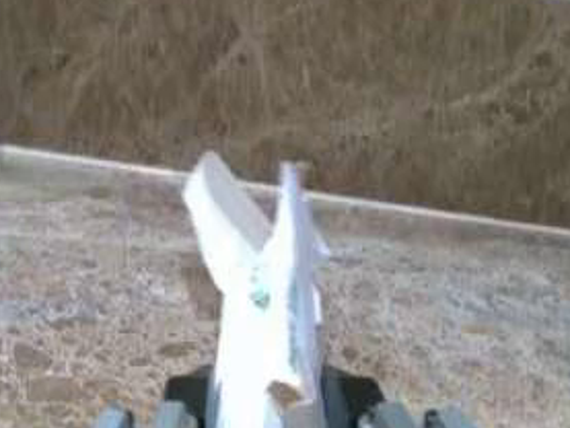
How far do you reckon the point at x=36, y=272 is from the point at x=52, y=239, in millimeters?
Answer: ~29mm.
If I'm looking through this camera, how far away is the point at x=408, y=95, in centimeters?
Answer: ~43.0cm.
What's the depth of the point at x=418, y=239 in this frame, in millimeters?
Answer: ~409mm.
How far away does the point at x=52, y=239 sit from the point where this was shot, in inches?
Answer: ~12.7in.
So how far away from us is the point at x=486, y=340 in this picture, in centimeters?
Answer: ~32.6cm.
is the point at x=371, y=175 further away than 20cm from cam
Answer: Yes.
